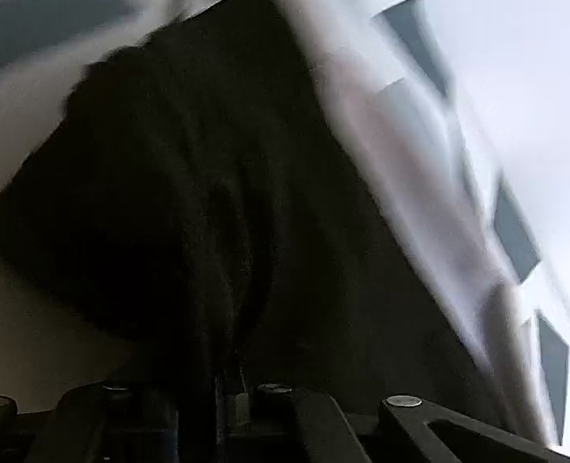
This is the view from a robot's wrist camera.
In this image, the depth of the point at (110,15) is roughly 20.6 centimetres.
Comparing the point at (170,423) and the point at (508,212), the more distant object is the point at (508,212).
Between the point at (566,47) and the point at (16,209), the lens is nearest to the point at (16,209).
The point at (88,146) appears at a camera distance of 13.6 centimetres.
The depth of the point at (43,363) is 14.3 centimetres.
